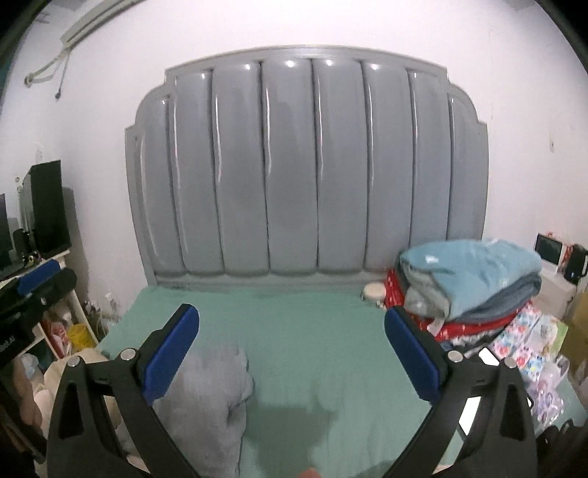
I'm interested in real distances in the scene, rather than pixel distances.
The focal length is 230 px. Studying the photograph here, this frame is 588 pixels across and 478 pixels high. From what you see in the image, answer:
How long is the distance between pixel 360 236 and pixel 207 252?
557 millimetres

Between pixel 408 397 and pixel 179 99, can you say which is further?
pixel 179 99

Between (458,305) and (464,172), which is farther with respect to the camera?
(464,172)

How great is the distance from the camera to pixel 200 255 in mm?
800

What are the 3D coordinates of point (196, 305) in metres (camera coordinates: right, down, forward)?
(-0.365, 0.232, 0.782)

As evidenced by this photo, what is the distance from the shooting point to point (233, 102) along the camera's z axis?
614 mm

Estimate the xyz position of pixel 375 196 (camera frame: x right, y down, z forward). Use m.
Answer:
(0.278, -0.161, 0.706)

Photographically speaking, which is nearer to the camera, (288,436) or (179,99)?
(288,436)

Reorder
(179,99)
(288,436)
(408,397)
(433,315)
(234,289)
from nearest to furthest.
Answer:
1. (288,436)
2. (408,397)
3. (433,315)
4. (179,99)
5. (234,289)

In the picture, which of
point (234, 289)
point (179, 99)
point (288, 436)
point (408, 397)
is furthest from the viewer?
point (234, 289)

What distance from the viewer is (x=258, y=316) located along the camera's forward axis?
736 millimetres

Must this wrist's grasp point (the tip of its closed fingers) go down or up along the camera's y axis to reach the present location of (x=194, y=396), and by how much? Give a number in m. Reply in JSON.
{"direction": "down", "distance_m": 0.232}

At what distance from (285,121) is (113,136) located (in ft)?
2.521

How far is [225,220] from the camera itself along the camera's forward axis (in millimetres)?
756

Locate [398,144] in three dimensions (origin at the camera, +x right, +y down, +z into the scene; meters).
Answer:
(0.357, -0.335, 0.638)

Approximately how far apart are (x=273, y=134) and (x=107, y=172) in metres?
0.794

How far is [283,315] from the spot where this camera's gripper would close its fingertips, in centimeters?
64.0

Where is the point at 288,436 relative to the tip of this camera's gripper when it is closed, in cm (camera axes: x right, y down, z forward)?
(-0.9, 35.2, 20.2)

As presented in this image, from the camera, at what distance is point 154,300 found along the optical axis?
772 millimetres

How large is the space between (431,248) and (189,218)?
0.833 m

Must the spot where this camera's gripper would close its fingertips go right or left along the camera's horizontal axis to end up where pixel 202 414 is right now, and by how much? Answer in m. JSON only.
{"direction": "left", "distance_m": 0.152}

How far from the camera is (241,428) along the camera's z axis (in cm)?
31.4

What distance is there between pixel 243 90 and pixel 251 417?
2.994 ft

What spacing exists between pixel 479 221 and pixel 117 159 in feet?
5.174

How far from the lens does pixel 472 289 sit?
0.382 m

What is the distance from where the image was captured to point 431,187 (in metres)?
0.672

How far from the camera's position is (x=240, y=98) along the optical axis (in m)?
0.609
